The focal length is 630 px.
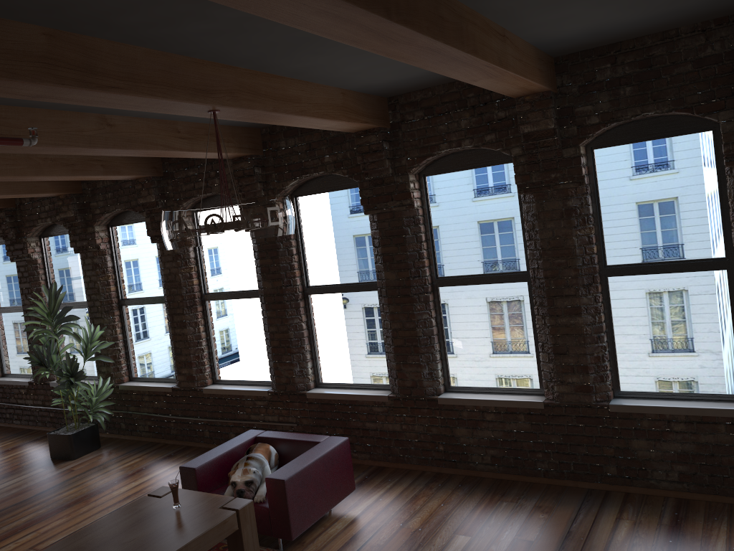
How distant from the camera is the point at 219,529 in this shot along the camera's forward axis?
159 inches

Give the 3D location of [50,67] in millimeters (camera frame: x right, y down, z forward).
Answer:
(-1433, -810, 2876)

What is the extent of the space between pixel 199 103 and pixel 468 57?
1.54m

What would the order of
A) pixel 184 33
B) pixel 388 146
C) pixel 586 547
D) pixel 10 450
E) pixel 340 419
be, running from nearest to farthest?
pixel 184 33, pixel 586 547, pixel 388 146, pixel 340 419, pixel 10 450

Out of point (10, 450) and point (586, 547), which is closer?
point (586, 547)

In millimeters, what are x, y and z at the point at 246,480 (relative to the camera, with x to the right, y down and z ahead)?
(-899, 1742, 4727)

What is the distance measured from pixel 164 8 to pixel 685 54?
3.49 meters

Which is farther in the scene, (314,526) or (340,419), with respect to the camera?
(340,419)

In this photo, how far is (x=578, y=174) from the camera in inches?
190

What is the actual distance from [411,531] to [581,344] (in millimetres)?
1940

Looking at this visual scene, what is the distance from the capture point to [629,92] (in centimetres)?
460

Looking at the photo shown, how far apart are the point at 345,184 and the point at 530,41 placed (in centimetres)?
242

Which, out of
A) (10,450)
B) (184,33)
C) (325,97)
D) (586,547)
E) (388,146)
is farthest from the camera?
(10,450)

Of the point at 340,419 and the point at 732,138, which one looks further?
the point at 340,419

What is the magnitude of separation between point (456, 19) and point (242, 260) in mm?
4388

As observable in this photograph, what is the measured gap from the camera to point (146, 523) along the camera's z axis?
13.7 ft

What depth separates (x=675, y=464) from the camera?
473 cm

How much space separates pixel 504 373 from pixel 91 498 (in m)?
4.16

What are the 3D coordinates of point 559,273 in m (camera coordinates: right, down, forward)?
(1.52, 0.22, 5.03)

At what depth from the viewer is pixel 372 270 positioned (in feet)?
20.1

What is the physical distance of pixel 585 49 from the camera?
4.70 metres

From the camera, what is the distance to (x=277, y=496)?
4529mm

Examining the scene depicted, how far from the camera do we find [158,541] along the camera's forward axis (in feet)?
12.8
